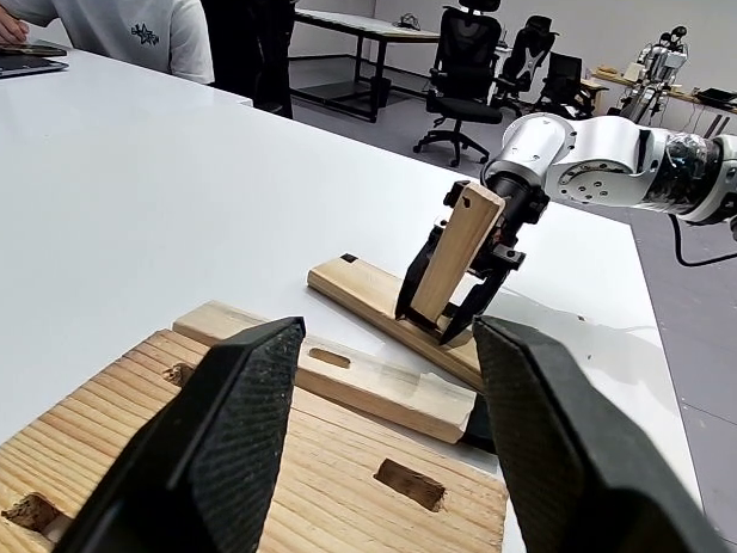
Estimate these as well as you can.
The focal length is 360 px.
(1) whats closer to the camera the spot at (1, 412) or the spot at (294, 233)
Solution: spot at (1, 412)
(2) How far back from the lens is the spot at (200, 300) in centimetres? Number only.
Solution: 30.3
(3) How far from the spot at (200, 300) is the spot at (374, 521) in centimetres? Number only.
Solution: 22.1
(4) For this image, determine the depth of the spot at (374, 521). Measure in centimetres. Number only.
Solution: 16.3
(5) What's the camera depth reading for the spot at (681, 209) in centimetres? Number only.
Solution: 30.5
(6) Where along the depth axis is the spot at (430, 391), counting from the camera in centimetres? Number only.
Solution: 23.5
